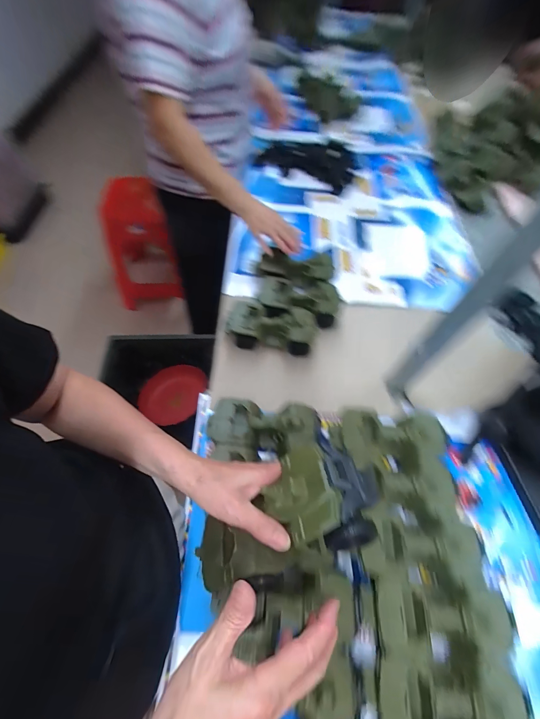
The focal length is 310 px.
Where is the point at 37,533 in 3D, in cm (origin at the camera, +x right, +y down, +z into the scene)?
(-17.9, 13.4, 24.1)

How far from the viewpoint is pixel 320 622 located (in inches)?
9.33

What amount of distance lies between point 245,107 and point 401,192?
0.541m

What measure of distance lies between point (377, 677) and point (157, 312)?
149.0 cm

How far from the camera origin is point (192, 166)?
0.667m

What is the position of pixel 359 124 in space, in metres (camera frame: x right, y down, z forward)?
(0.313, -0.827, 1.102)

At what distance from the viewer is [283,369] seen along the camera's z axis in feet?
2.286

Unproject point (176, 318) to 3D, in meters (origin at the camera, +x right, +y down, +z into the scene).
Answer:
(-0.459, -0.201, 1.544)

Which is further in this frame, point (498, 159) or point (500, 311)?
point (498, 159)

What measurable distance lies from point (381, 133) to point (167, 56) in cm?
85.8

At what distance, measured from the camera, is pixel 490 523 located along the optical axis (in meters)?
0.516

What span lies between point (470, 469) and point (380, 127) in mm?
1175

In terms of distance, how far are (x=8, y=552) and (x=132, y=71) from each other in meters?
0.807

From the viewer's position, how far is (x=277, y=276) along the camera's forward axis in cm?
68.5

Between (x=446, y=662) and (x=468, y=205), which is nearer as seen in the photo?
(x=446, y=662)

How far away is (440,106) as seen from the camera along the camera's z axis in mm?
1027

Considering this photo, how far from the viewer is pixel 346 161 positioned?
3.333ft

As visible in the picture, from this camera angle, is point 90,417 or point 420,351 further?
point 420,351

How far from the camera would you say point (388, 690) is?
36.5 cm

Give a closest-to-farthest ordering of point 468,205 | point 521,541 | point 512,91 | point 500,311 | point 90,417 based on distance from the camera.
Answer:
point 90,417
point 521,541
point 500,311
point 468,205
point 512,91

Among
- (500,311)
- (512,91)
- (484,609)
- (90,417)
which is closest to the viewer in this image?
(90,417)

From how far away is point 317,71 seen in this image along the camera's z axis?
51.61 inches

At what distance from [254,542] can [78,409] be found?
23.6cm
